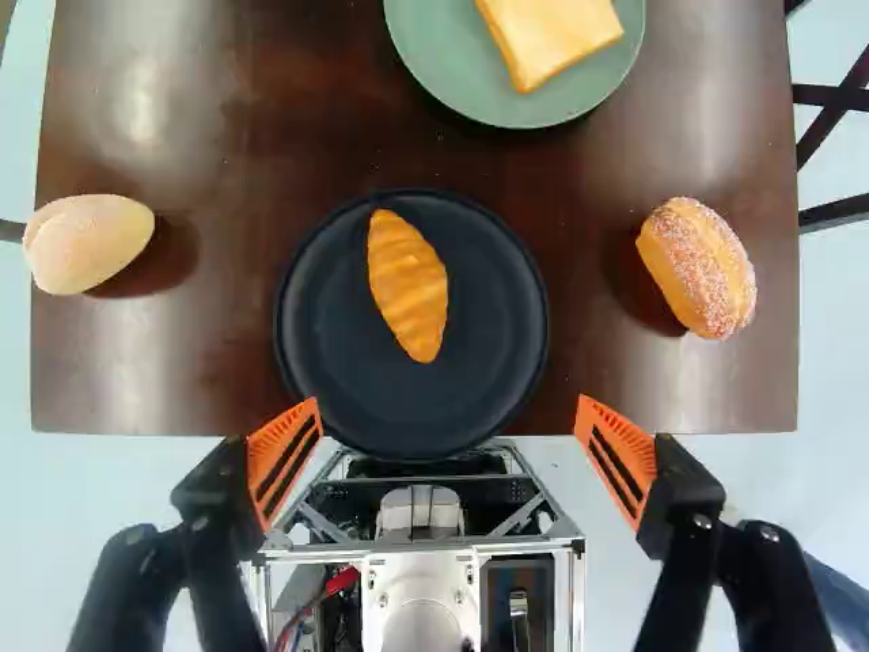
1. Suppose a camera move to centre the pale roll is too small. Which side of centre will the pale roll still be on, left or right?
left
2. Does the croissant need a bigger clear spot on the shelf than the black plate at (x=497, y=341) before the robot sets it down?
no
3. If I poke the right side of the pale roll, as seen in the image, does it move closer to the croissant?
no
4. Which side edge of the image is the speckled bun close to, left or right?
right
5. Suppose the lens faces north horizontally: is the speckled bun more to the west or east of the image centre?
east
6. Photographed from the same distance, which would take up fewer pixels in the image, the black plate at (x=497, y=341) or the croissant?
the croissant
